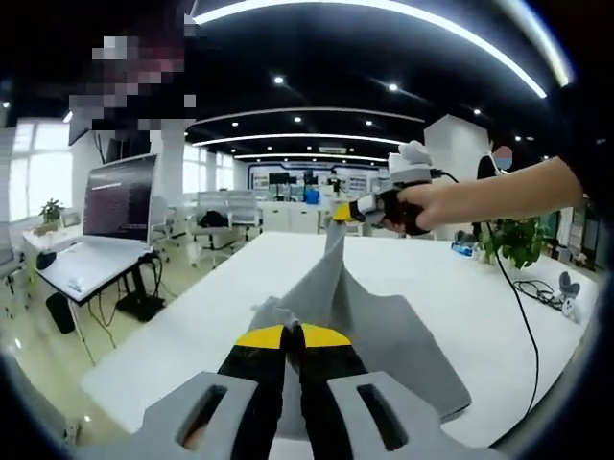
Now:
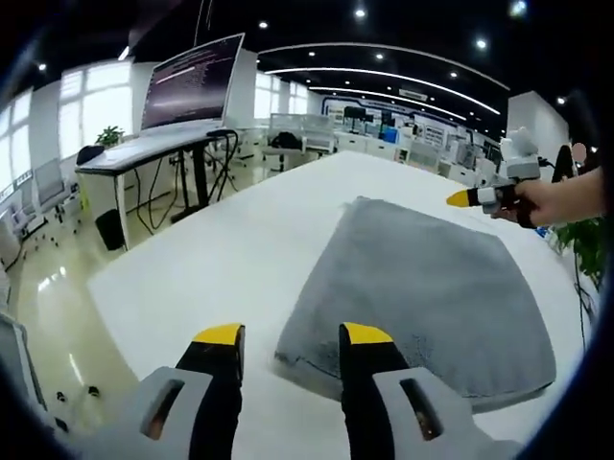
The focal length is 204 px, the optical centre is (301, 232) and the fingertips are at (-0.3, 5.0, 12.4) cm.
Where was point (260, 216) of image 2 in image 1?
[194, 327]
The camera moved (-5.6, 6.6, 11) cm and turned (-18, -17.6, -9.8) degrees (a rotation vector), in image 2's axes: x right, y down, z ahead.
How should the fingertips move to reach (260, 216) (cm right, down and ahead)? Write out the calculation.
Same point in image 1: (194, 327)
Lens distortion: too large to triangulate
Depth ≈ 30.2 cm
Right of the camera ≈ -6.2 cm
Down from the camera ≈ -2.5 cm
From the fingertips = (right, down, depth) − fingertips = (-6.2, -2.5, 30.2) − (-0.3, 5.0, 12.4) = (-5.9, -7.5, 17.8) cm
Is that point where the fingertips would close? no
